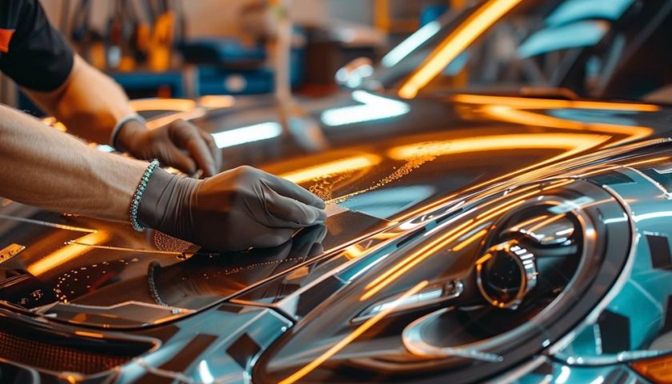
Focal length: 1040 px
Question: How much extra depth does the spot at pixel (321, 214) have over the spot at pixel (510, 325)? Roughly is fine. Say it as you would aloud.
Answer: Thirteen centimetres

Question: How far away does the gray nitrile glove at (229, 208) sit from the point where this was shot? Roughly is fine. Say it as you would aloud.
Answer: Ninety-one centimetres

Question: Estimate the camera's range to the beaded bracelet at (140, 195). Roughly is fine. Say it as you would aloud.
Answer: Ninety-five centimetres

